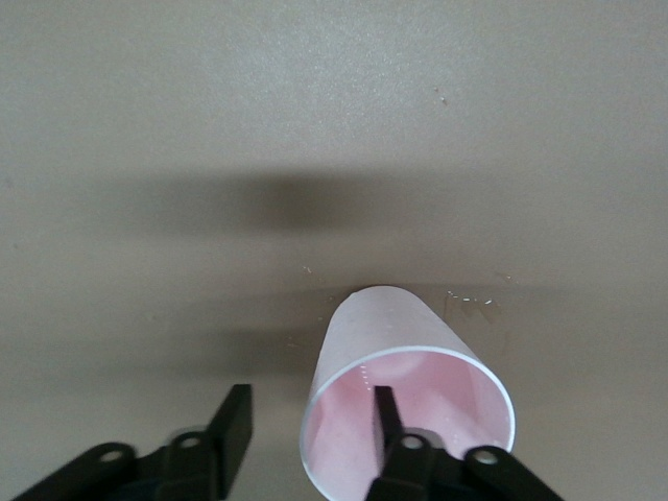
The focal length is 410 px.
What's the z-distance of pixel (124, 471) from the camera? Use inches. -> That's 4.1 inches.
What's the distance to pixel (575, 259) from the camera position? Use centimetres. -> Looks like 21.1 centimetres.
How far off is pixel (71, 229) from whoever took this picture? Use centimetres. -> It's about 19.7 centimetres away.
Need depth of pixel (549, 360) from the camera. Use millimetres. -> Its depth is about 229 millimetres.
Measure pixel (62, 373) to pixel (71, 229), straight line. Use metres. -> About 0.083 metres apart.
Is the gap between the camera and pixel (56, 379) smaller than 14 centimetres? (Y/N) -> N
